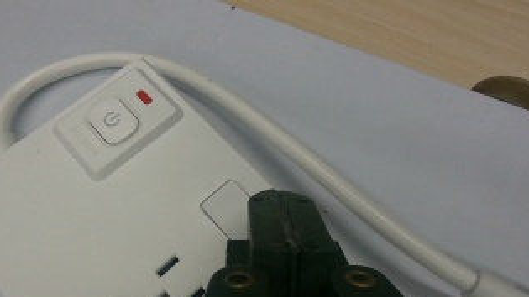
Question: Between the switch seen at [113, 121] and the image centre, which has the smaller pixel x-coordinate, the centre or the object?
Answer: the object

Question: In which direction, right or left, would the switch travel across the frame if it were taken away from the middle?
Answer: left

